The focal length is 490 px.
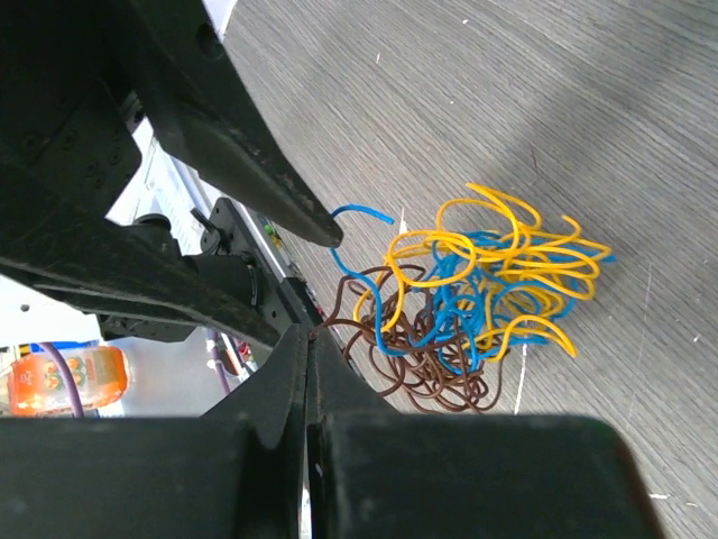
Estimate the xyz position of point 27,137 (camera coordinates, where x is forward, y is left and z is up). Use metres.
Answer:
(0.117, 0.085, 0.034)

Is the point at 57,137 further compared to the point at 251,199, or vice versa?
the point at 251,199

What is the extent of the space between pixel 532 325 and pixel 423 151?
0.126m

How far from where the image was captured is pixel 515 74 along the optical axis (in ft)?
0.875

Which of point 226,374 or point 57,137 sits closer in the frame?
point 57,137

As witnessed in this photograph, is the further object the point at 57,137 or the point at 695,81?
the point at 695,81

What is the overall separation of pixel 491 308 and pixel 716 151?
0.110 meters

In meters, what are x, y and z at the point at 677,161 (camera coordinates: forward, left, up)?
(0.216, -0.133, 0.046)

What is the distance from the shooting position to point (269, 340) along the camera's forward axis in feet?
0.509

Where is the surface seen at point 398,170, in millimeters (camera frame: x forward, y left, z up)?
(326, -26, 66)

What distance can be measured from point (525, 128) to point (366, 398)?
0.219m

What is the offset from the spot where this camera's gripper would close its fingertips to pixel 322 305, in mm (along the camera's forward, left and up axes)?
(237, 13, -9)

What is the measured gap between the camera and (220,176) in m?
0.161

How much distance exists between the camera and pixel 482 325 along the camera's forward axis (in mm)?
246

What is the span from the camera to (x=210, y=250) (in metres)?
0.492

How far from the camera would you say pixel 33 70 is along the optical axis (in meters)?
0.108

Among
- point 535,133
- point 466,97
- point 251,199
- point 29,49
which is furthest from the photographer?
point 466,97

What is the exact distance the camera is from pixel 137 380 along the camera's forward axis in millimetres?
686

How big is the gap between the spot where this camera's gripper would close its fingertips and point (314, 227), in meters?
0.037

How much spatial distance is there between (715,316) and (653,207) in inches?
2.00

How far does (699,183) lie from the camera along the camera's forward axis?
21.0 centimetres

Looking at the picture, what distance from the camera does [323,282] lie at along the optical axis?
1.259 ft

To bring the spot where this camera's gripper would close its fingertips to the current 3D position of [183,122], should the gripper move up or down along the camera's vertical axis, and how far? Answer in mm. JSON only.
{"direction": "up", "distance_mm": 63}

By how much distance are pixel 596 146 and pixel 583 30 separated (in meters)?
0.056

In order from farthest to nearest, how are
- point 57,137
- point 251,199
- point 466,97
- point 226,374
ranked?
point 226,374 > point 466,97 > point 251,199 > point 57,137

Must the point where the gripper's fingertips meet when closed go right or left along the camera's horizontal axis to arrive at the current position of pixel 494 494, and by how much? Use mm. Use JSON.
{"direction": "right", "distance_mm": 25}

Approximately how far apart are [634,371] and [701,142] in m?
0.101
